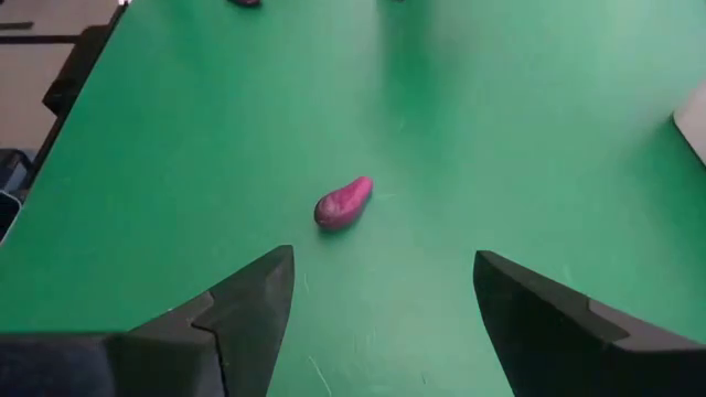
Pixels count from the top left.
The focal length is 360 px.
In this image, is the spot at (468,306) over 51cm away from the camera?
no
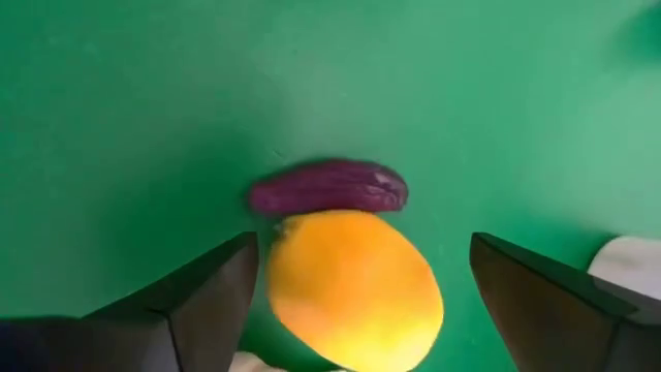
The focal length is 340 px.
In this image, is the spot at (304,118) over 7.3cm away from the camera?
yes
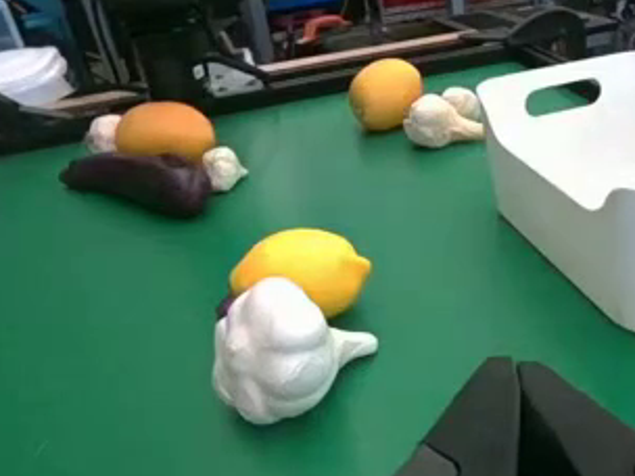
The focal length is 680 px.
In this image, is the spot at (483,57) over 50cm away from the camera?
yes
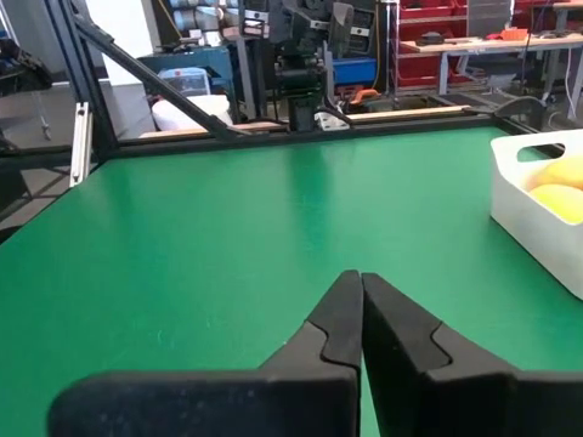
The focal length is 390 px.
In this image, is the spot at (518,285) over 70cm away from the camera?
no
